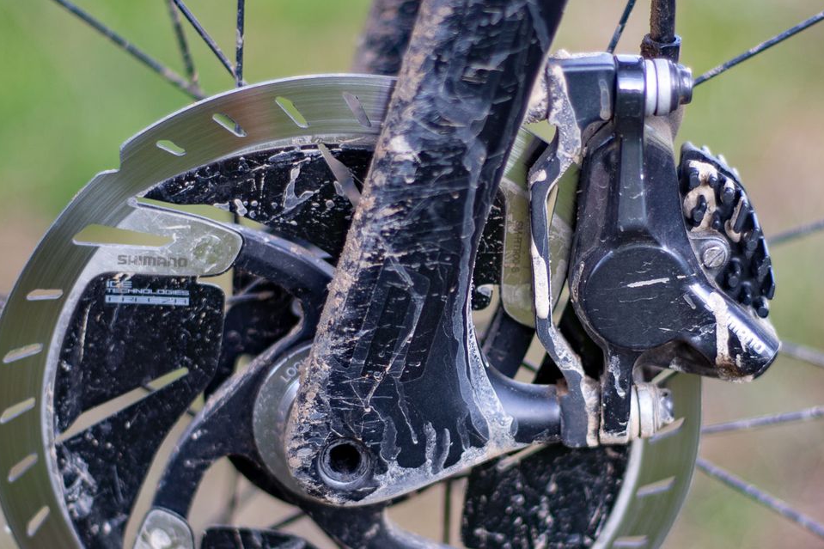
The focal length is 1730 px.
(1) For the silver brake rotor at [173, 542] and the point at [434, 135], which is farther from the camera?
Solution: silver brake rotor at [173, 542]
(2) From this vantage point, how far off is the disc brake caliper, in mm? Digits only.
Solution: 373
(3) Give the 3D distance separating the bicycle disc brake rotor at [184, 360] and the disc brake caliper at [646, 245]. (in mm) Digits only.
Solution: 108
